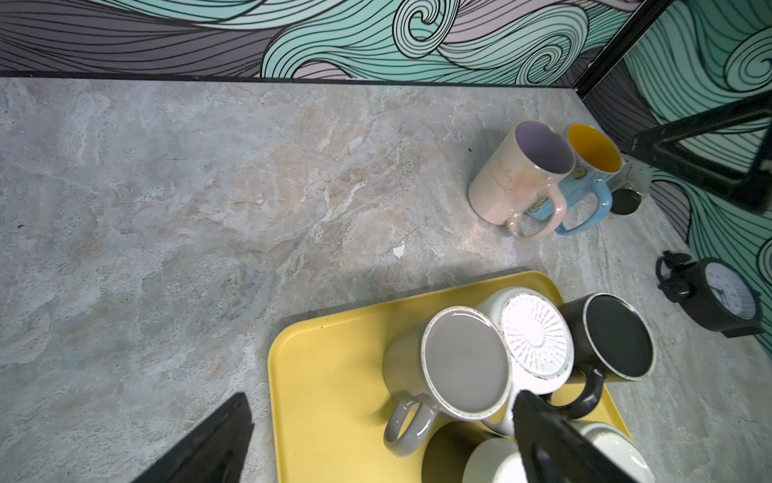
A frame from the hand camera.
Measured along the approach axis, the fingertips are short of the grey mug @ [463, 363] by 3 inches.
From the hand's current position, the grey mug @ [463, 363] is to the right.
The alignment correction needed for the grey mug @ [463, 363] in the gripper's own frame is 3 inches to the right and 3 inches down.
